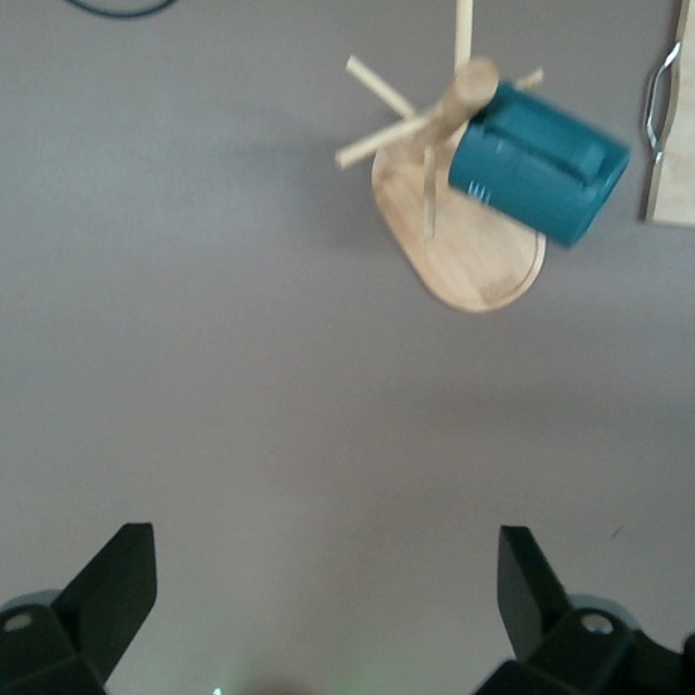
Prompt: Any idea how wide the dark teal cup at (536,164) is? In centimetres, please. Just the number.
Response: 10

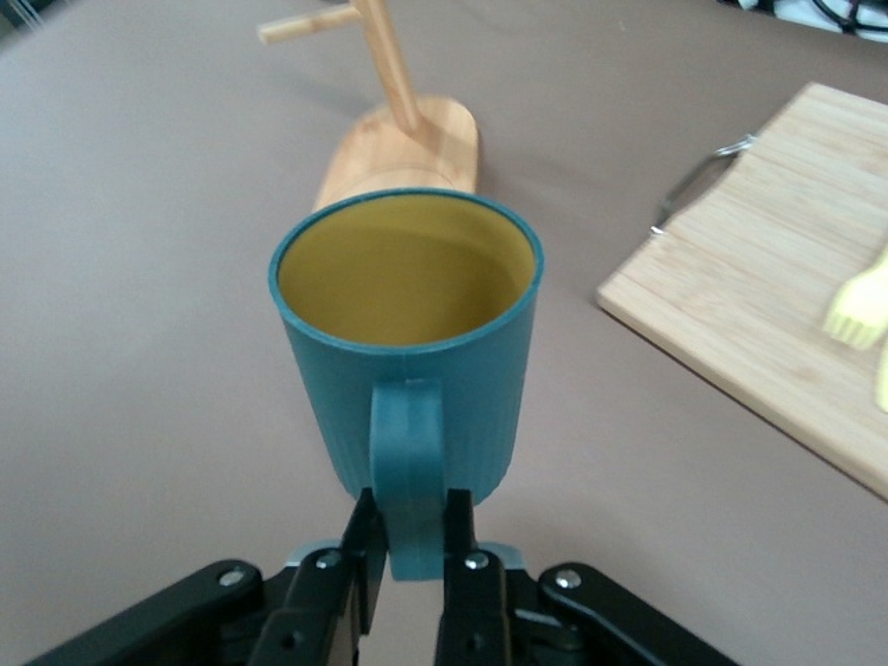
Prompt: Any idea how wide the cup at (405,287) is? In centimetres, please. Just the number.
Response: 7

